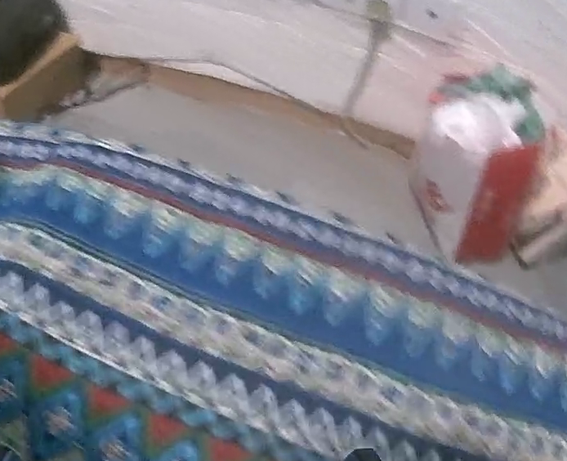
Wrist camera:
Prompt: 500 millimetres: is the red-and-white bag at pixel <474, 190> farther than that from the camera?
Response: yep

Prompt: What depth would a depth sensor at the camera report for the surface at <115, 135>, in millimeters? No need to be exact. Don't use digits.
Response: eight hundred seventy-seven millimetres

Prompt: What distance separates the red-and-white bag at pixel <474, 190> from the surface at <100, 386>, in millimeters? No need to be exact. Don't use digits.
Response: five hundred fifty-nine millimetres

